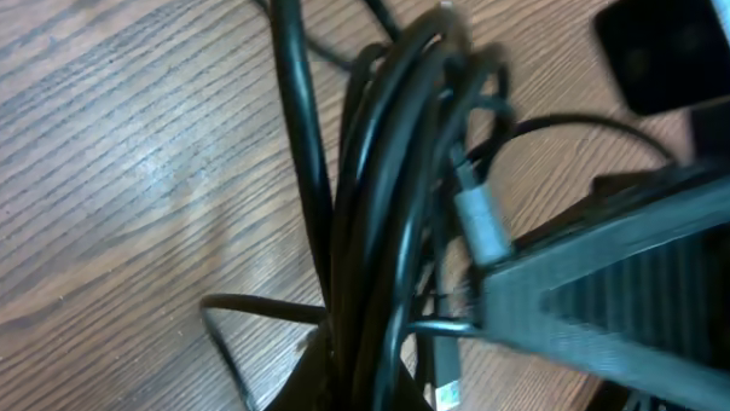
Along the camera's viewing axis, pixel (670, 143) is 46.9 centimetres out.
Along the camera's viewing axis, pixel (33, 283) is 19.0 centimetres out.
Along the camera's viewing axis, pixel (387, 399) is 6.0 centimetres out.
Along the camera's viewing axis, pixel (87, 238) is 20.2 centimetres out.
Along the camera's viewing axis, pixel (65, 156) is 19.9 centimetres out.
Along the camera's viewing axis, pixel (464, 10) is 33.4 centimetres out.
